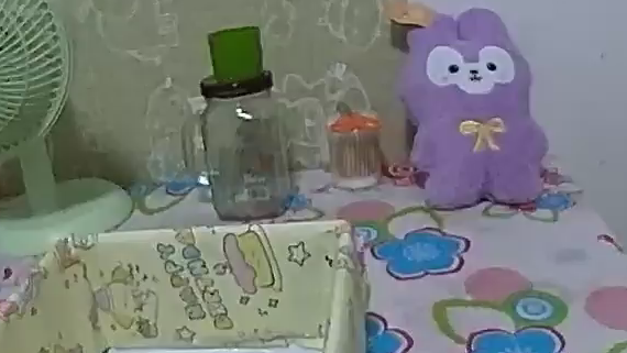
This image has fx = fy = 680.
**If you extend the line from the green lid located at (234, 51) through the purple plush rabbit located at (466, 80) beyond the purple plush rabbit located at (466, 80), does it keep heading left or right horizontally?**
right

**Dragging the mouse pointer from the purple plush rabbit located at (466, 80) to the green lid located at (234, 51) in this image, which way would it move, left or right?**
left

